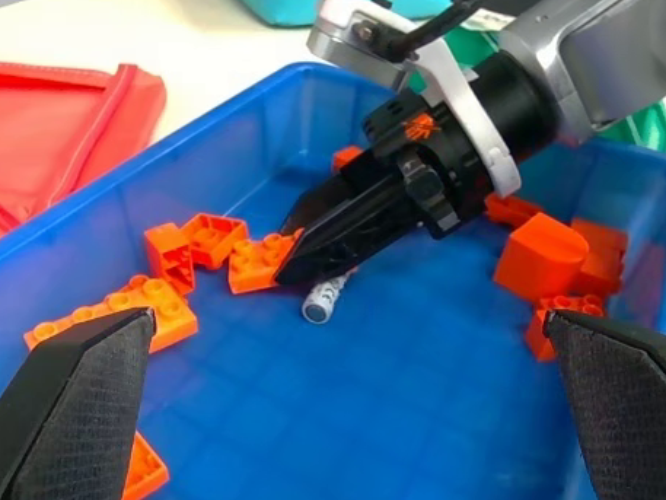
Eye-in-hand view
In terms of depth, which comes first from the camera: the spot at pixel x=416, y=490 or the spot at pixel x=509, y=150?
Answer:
the spot at pixel x=416, y=490
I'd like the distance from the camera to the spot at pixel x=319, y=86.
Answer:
364 millimeters
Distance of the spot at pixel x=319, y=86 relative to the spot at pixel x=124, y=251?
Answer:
173 millimeters
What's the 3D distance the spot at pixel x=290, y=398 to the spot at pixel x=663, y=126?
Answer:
323 millimeters
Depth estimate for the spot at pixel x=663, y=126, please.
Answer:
397 millimeters
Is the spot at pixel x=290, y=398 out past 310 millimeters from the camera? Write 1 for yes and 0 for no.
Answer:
0
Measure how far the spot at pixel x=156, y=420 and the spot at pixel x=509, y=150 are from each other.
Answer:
187 millimeters
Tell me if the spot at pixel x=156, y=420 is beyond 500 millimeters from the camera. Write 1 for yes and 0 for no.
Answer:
0
